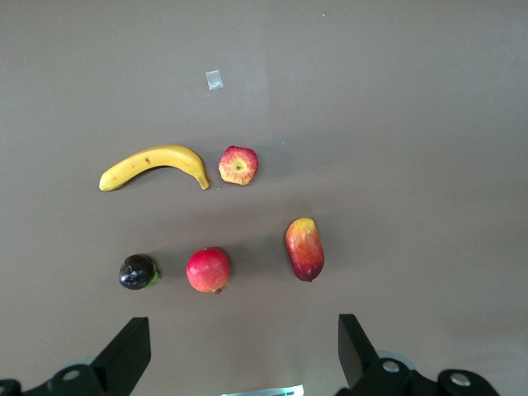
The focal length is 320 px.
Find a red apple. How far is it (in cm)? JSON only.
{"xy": [239, 162], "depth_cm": 52.4}
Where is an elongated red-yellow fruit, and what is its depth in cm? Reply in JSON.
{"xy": [303, 242], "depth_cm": 57.3}
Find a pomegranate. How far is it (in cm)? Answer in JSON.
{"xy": [208, 266], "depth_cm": 56.1}
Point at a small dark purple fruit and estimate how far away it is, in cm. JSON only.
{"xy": [138, 271], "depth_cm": 56.6}
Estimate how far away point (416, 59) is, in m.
0.562
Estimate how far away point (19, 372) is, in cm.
64.8
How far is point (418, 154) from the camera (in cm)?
59.9
